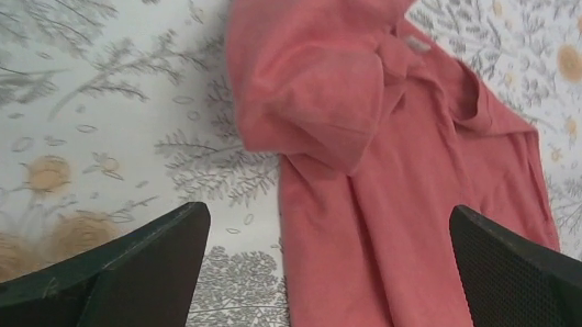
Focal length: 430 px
Is the gripper going to be short of the cloth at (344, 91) even after moving 2 inches in the direction it points?

yes

